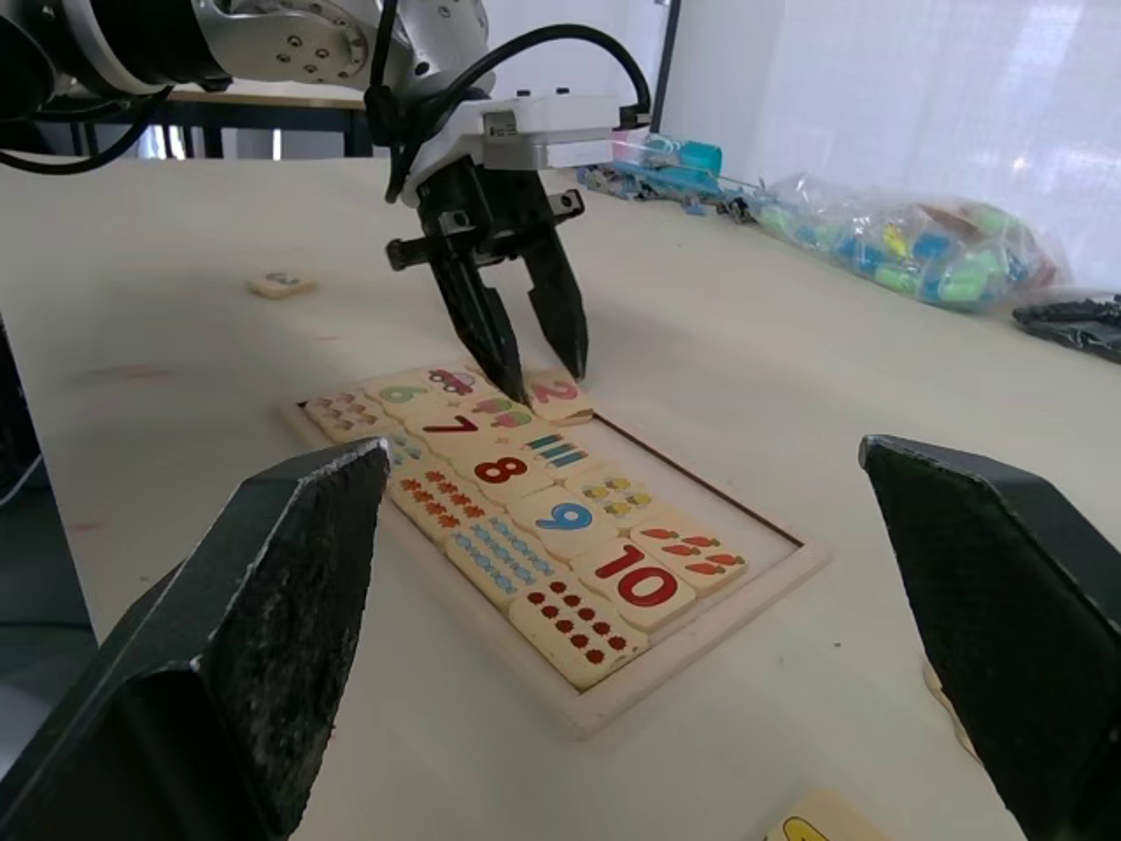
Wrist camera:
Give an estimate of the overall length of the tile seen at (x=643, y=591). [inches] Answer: 1.4
